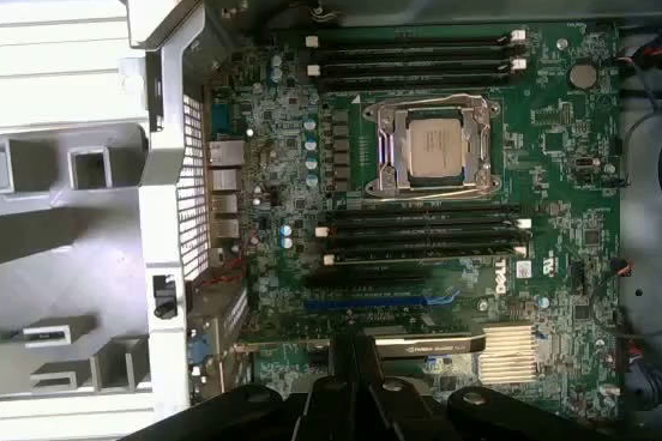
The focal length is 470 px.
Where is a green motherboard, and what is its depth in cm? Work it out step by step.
Pixel: (306, 128)
Edge pixels: (237, 229), (618, 219)
Apparent span = sqrt((618 - 237)**2 + (229 - 219)**2) = 381 px
Actual span ~ 28.7 cm
Depth = focal length * actual span / apparent span = 470 * 28.7 / 381 = 35.4 cm
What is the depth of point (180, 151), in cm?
21.7
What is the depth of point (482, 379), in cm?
35.9
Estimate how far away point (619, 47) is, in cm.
34.6
